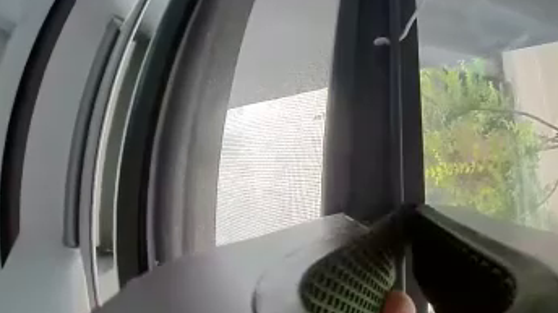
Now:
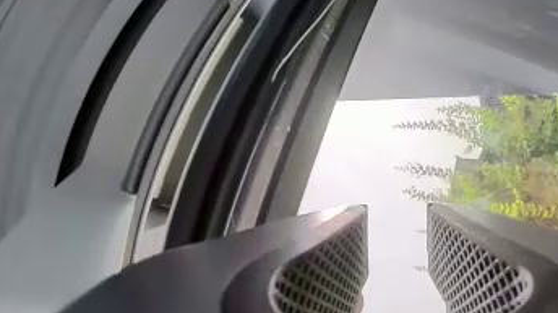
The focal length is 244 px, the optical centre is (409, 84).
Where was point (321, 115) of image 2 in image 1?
[217, 127]
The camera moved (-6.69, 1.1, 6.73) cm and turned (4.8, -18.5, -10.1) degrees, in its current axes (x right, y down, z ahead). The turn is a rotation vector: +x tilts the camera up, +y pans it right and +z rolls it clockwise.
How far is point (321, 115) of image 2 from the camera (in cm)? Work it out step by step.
Match in image 1: (217, 127)
Lens distortion: too large to triangulate
Depth ≈ 30.1 cm
